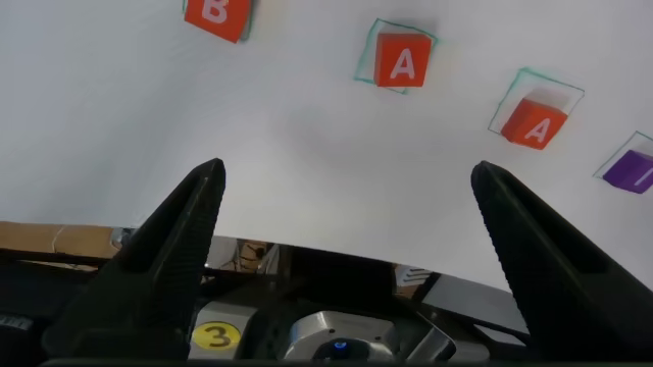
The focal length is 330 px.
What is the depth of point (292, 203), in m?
0.28
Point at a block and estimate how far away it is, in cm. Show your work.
Location: (402, 47)
Edge pixels: (376, 59), (428, 60)
Apparent size = √((428 - 376)² + (60 - 59)²) = 52 px
Physical size ≈ 3.1 cm
Distance from the camera = focal length · physical size / apparent size = 330 · 3.1 / 52 = 19.7 cm
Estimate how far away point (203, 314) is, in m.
0.33
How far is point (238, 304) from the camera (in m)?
0.34
